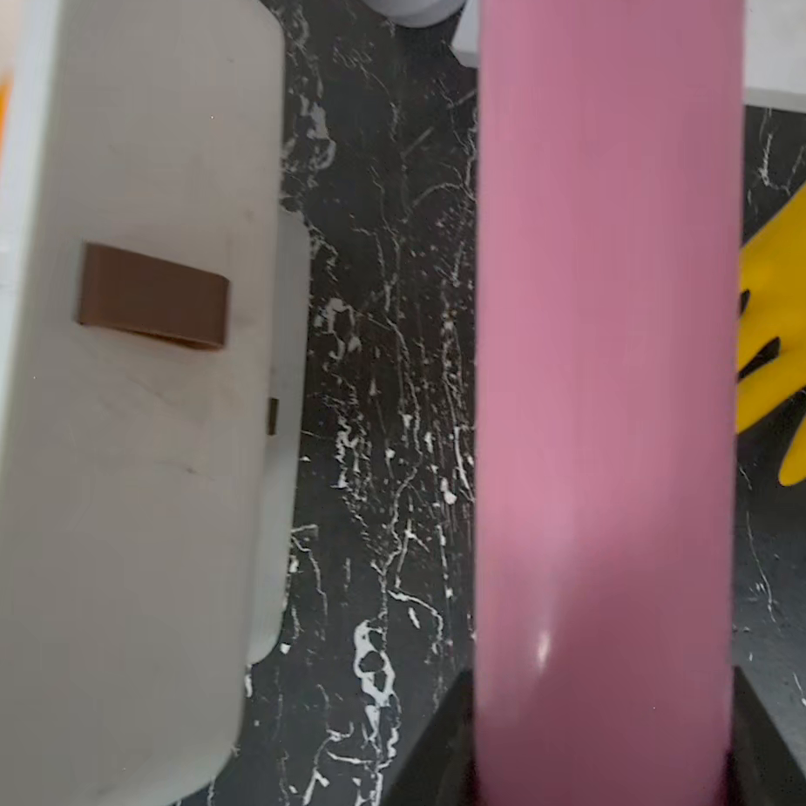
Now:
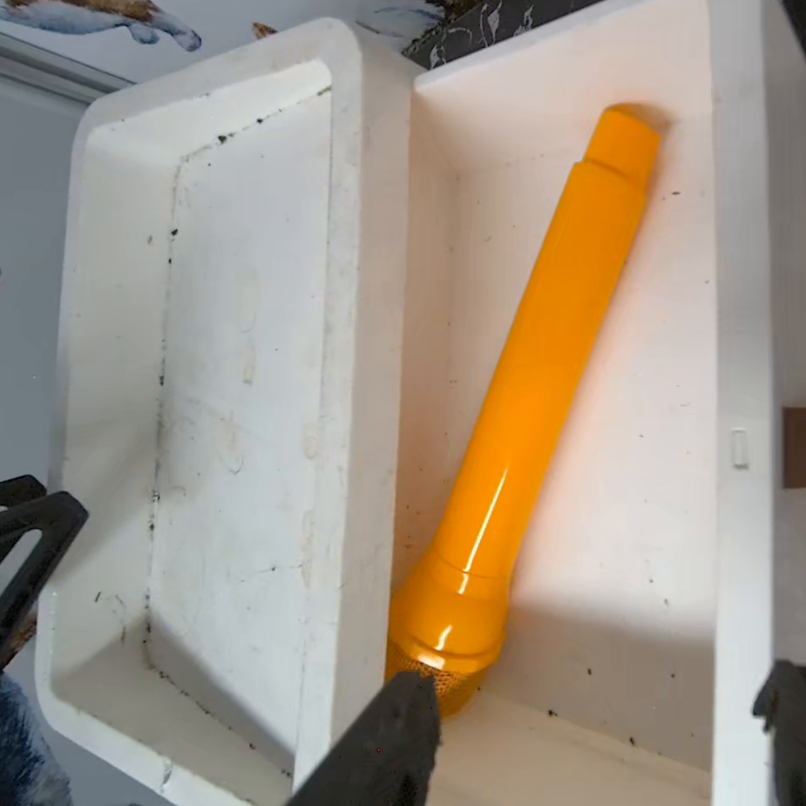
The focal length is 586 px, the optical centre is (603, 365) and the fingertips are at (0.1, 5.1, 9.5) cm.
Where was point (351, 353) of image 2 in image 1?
out of view
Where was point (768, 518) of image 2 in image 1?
[15, 332]
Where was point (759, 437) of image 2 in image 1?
[15, 252]
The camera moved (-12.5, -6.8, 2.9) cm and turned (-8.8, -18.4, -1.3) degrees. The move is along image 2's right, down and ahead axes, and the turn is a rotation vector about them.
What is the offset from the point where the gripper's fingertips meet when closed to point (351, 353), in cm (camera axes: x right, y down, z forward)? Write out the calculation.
Match in image 1: out of view, so can't triangulate
Estimated depth ≈ 18.9 cm
Right of the camera = (x - centre x) · depth / focal length = (351 - 603) · 18.9 / 586 = -8.1 cm
Down from the camera = (y - centre y) · depth / focal length = (353 - 365) · 18.9 / 586 = -0.4 cm
From the fingertips = (right, down, depth) - fingertips = (-8.1, -0.4, 18.9) - (0.1, 5.1, 9.5) = (-8.2, -5.5, 9.4) cm
If I closed now, would that point be between the fingertips? no
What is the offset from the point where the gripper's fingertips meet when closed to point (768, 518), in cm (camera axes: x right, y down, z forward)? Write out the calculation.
Match in image 1: (15, 332)
Lens distortion: small
Without the rotation = (15, 332) rotated by (8.8, 18.4, 1.3) degrees = (303, 247)
Disparity in x = 303 - 768 = -465 px
Pixels from centre = 303 - 603 = -300 px
Depth = (focal length · move right - pixels from centre · move ahead) / disparity = (586 · (-12.5) - (-300) · 2.9) / (-465) = (-7325 - (-870)) / (-465) = -6455 / (-465) = 13.9 cm
Right of the camera ≈ 3.9 cm
Down from the camera ≈ 3.4 cm
From the fingertips = (right, down, depth) - fingertips = (3.9, 3.4, 13.9) - (0.1, 5.1, 9.5) = (3.8, -1.7, 4.4) cm
If I closed now, would that point be between the fingertips? no
